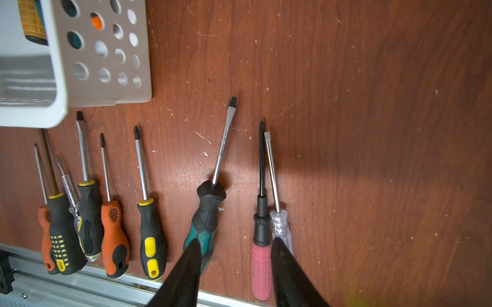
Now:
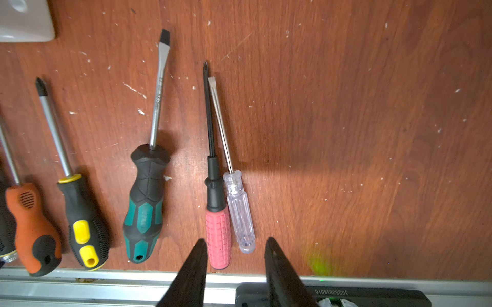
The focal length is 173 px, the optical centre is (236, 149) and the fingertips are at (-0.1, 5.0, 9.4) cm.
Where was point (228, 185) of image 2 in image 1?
[274, 223]
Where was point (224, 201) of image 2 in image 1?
[270, 237]
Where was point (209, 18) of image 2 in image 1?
[267, 86]
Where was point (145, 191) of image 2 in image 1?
[205, 221]
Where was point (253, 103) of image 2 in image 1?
[301, 153]
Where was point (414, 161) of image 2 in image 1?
[475, 221]
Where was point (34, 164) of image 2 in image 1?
[120, 187]
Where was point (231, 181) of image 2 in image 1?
[278, 221]
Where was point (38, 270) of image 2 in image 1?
[114, 273]
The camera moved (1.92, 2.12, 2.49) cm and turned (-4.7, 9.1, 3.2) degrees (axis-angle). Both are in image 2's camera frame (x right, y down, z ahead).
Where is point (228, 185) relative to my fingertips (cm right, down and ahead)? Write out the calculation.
Match in image 1: (274, 223)
Lens distortion: small
Corrected for the turn = (274, 223) rotated by (4.7, -9.1, -3.2) degrees = (249, 204)
Parallax in x = 249 - 228 = 21 px
Pixels from centre = 249 - 236 = 13 px
Depth = (focal length * move right - pixels from centre * move ahead) / parallax = (173 * 1.92 - 13 * 2.49) / 21 = (332.16 - 32.37) / 21 = 299.79 / 21 = 14.3 cm
Right of the camera ≈ -0.7 cm
Down from the camera ≈ 2.7 cm
From the fingertips = (right, down, depth) - fingertips = (-0.7, 2.7, 14.3) - (-0.1, 5.0, 9.4) = (-0.6, -2.3, 4.9) cm
If I closed now, would that point be between the fingertips? no
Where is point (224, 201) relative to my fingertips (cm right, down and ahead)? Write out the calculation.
Match in image 1: (270, 237)
Lens distortion: small
Corrected for the turn = (270, 237) rotated by (4.7, -9.1, -3.2) degrees = (246, 217)
Parallax in x = 246 - 224 = 22 px
Pixels from centre = 246 - 236 = 10 px
Depth = (focal length * move right - pixels from centre * move ahead) / parallax = (173 * 1.92 - 10 * 2.49) / 22 = (332.16 - 24.9) / 22 = 307.26 / 22 = 14.0 cm
Right of the camera ≈ -1.0 cm
Down from the camera ≈ 4.0 cm
From the fingertips = (right, down, depth) - fingertips = (-1.0, 4.0, 14.0) - (-0.1, 5.0, 9.4) = (-0.9, -1.0, 4.6) cm
If I closed now, would that point be between the fingertips? no
